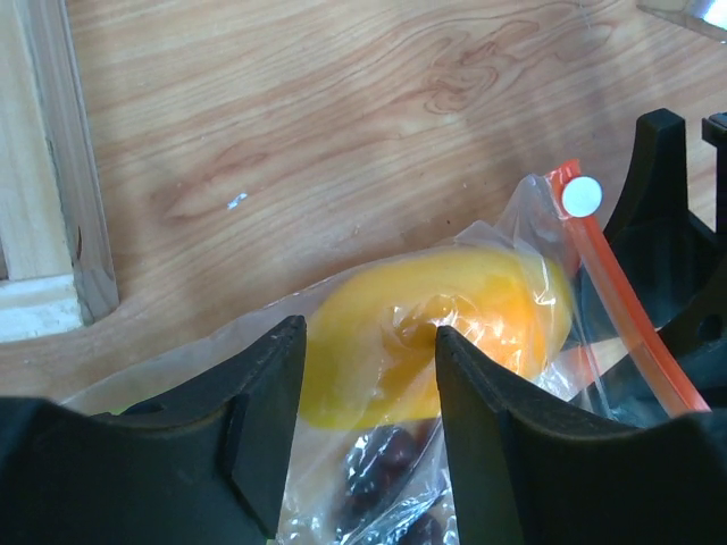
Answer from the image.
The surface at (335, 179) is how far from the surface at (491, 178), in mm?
82 mm
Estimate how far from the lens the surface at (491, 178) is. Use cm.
22.5 cm
